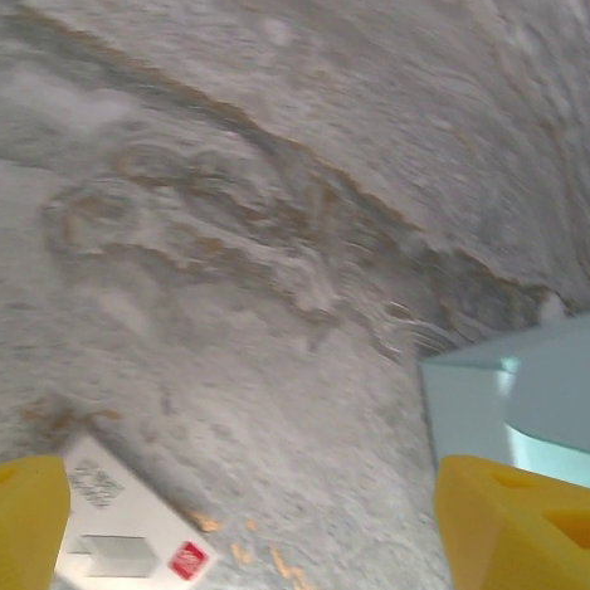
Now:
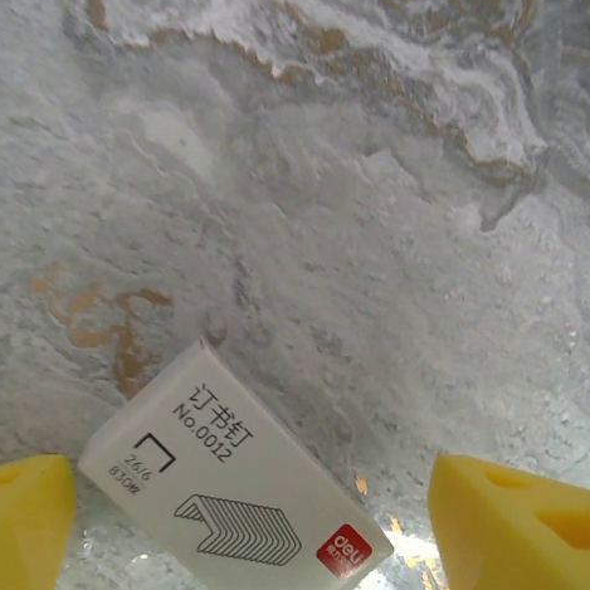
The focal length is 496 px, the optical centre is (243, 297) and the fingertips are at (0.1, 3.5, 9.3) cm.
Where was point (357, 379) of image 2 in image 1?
[242, 453]
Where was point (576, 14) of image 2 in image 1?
[348, 224]
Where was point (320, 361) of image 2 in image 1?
[218, 445]
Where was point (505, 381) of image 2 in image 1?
[331, 444]
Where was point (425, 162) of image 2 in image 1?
[273, 314]
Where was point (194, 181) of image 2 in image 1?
[133, 336]
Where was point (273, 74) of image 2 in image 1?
[180, 267]
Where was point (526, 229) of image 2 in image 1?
[334, 348]
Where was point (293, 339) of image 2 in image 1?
[200, 432]
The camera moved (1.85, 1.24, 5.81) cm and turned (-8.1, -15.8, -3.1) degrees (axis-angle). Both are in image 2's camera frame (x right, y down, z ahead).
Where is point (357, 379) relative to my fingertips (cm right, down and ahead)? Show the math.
Same point in image 1: (242, 453)
Lens distortion: small
Without the rotation = (242, 453) rotated by (8.1, 15.8, 3.1) degrees = (373, 386)
Parallax in x = 373 - 357 = 16 px
Pixels from centre = 373 - 243 = 130 px
Depth = (focal length * move right - pixels from centre * move ahead) / parallax = (496 * 1.85 - 130 * 5.81) / 16 = (917.6 - 755.3) / 16 = 162.3 / 16 = 10.1 cm
Right of the camera = (x - centre x) * depth / focal length = (357 - 243) * 10.1 / 496 = 2.3 cm
Down from the camera = (y - centre y) * depth / focal length = (379 - 297) * 10.1 / 496 = 1.7 cm
From the fingertips = (right, down, depth) - fingertips = (2.3, 1.7, 10.1) - (0.1, 3.5, 9.3) = (2.2, -1.8, 0.8) cm
If I closed now, would that point be between the fingertips? no
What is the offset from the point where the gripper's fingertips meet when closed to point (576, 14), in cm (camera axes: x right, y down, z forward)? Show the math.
Same point in image 1: (348, 224)
Lens distortion: small
Without the rotation = (348, 224) rotated by (8.1, 15.8, 3.1) degrees = (517, 148)
Parallax in y = 148 - 14 = 134 px
Pixels from centre = 148 - 297 = -149 px
Depth = (focal length * move down - pixels from centre * move ahead) / parallax = (496 * 1.24 - (-149) * 5.81) / 134 = (615.04 - (-865.69)) / 134 = 1480.73 / 134 = 11.1 cm
Right of the camera ≈ 7.6 cm
Down from the camera ≈ -6.5 cm
From the fingertips = (right, down, depth) - fingertips = (7.6, -6.5, 11.1) - (0.1, 3.5, 9.3) = (7.5, -10.0, 1.8) cm
If I closed now, would that point be between the fingertips? no
